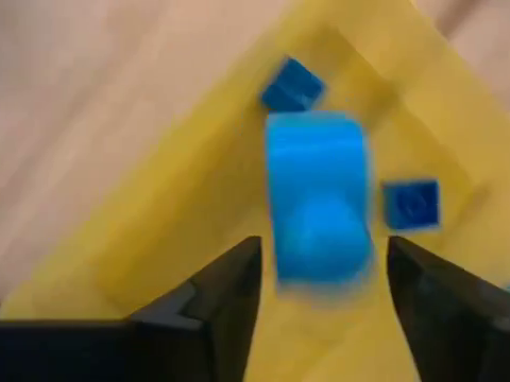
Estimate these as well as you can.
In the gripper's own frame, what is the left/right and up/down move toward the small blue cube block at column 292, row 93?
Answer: 1.3 centimeters to the left, 4.1 centimeters up
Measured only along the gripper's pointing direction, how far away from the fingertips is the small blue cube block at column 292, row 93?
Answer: 11.6 centimeters
